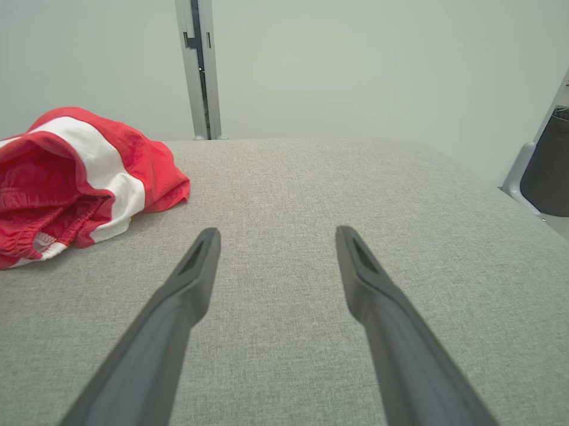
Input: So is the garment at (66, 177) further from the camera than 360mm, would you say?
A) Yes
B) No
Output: B
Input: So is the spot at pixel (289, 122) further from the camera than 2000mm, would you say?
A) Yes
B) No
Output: B
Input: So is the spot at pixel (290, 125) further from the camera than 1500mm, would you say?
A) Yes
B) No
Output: B
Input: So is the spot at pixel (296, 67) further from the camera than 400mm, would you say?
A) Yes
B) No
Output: A
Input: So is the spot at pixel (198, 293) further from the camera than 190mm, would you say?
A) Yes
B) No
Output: B
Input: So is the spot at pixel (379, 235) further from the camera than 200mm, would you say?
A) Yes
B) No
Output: A
